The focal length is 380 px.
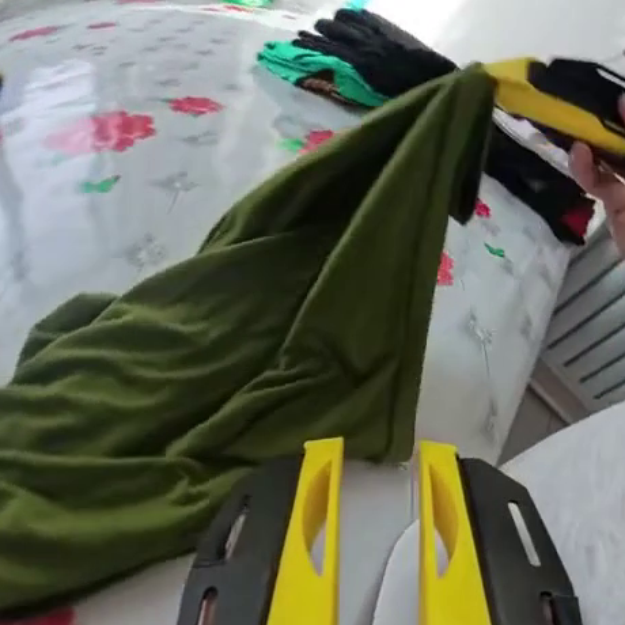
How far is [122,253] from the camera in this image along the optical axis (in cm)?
29.9

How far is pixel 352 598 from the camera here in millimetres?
170

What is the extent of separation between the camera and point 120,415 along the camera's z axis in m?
0.20

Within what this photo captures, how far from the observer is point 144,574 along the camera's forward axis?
0.508 ft

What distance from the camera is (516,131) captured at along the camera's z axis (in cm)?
65.3

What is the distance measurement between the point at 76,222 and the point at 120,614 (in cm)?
30.0

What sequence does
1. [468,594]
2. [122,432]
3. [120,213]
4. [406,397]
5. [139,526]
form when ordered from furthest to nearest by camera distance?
1. [120,213]
2. [406,397]
3. [122,432]
4. [139,526]
5. [468,594]

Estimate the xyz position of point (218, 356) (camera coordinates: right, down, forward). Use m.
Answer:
(-0.059, 0.025, 0.239)

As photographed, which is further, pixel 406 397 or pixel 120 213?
pixel 120 213

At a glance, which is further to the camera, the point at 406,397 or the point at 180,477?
the point at 406,397

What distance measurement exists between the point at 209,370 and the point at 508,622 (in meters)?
0.21

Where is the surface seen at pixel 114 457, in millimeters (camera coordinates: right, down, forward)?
(-113, 71, 191)

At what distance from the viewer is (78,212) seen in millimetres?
319

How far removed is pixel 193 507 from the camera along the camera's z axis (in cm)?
18.0

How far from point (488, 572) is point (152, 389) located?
0.20 metres

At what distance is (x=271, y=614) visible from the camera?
0.186 feet

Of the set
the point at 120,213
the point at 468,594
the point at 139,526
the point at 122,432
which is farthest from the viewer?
the point at 120,213

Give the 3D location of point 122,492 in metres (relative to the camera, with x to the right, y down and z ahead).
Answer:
(-0.104, 0.085, 0.176)

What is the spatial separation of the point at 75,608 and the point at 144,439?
0.323 feet

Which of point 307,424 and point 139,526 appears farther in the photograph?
point 307,424

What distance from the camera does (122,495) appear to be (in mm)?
176

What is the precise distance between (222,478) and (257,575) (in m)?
0.15

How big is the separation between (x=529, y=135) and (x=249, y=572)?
2.646 ft
